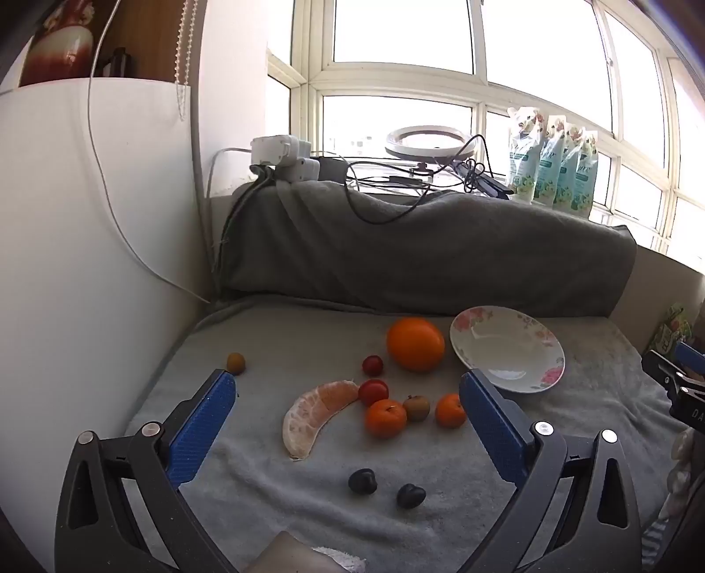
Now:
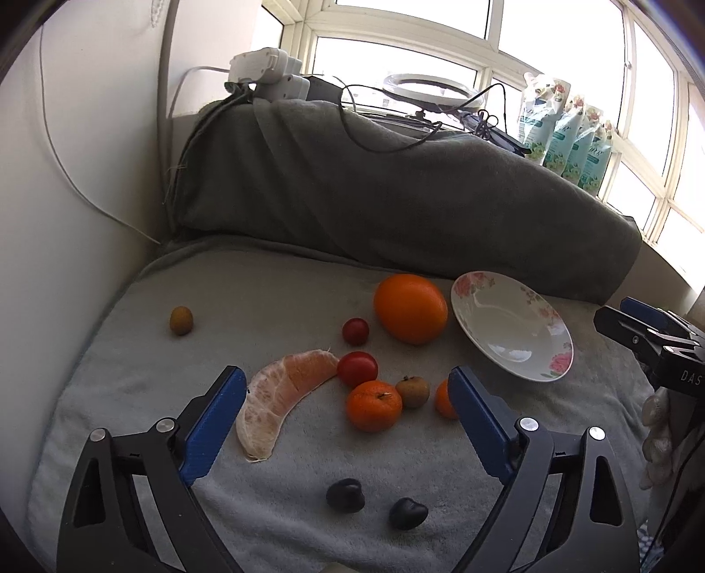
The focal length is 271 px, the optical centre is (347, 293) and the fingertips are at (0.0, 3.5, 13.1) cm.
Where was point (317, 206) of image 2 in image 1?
[336, 268]
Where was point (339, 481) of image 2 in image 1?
[357, 470]
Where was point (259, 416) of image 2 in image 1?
[300, 428]
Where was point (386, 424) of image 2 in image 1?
[394, 430]
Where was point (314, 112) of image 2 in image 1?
[325, 192]
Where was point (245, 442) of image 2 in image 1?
[289, 446]
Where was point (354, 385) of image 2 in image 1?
[370, 403]
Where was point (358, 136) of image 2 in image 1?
[362, 212]
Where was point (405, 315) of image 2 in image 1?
[410, 351]
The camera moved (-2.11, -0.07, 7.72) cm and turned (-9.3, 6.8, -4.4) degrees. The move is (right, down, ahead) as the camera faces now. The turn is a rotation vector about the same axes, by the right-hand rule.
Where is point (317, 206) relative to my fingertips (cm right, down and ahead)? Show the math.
In image 1: (336, 268)
Lens distortion: too large to triangulate
Depth by eye ≈ 30.9 cm
Right of the camera ≈ -3.6 cm
Down from the camera ≈ -10.2 cm
Offset = (right, down, depth) - fingertips = (-3.6, -10.2, 30.9) - (0.0, 3.5, 13.1) = (-3.6, -13.7, 17.8) cm
Would the fingertips close on that exact spot? no
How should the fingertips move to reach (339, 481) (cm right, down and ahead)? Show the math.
In image 1: (357, 470)
Lens distortion: large, but it has little effect on this depth
Corrected for the turn = (357, 470) rotated by (9.3, -6.8, 4.4) degrees = (314, 413)
Disparity in y = 413 - 481 = -68 px
Pixels from centre = 413 - 293 = 120 px
Depth = (focal length * move down - pixels from centre * move ahead) / disparity = (271 * (-0.07) - 120 * 7.72) / (-68) = (-18.97 - 926.4) / (-68) = -945.37 / (-68) = 13.9 cm
Right of the camera ≈ -0.5 cm
Down from the camera ≈ 11.7 cm
Offset = (right, down, depth) - fingertips = (-0.5, 11.7, 13.9) - (0.0, 3.5, 13.1) = (-0.5, 8.2, 0.8) cm
Would the fingertips close on that exact spot? no
